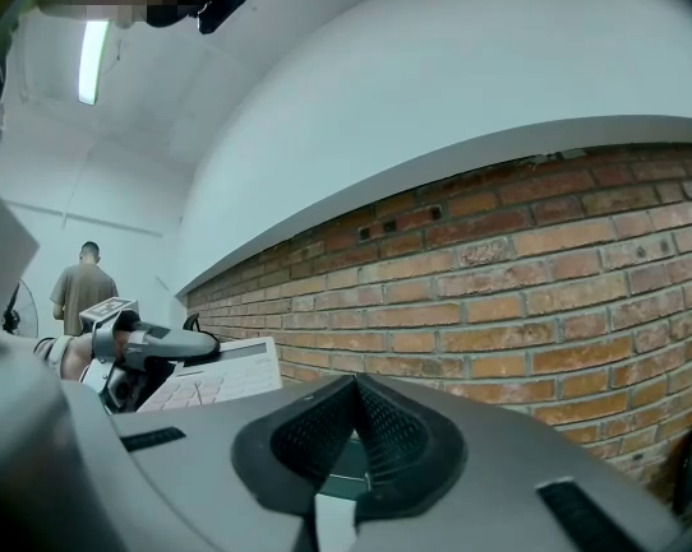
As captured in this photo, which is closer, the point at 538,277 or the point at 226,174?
the point at 538,277

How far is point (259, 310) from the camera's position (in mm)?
830

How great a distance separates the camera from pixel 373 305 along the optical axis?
49.4 cm

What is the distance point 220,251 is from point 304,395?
3.154 feet

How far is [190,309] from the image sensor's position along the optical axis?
1.755 meters

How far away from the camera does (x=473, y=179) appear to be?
37.2 centimetres

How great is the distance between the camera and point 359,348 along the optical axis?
49.7cm

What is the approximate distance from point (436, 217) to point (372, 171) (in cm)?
18.5

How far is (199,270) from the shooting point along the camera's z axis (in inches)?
41.19

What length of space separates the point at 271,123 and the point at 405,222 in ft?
2.563

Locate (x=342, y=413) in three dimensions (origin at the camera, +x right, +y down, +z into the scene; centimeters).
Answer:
(-0.3, 7.4, 9.1)

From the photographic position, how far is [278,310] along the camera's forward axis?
0.738 meters

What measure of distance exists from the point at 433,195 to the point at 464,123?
0.614 ft

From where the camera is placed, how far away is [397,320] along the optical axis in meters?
0.445

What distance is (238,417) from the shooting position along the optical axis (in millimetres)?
62

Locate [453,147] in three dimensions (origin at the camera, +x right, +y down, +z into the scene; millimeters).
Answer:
(192, -237, 283)

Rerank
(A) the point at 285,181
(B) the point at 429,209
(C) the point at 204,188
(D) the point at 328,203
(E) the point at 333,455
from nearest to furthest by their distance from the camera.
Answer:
1. (E) the point at 333,455
2. (B) the point at 429,209
3. (D) the point at 328,203
4. (A) the point at 285,181
5. (C) the point at 204,188

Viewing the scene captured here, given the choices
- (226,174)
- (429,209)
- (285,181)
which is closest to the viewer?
(429,209)

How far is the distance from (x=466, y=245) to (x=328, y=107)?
569 millimetres

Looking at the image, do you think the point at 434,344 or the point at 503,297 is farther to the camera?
the point at 434,344

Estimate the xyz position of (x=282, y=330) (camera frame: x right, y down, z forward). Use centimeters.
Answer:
(-24.3, 20.9, 70.9)

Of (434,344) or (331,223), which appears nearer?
(434,344)

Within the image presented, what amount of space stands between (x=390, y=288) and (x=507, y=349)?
29.5 cm
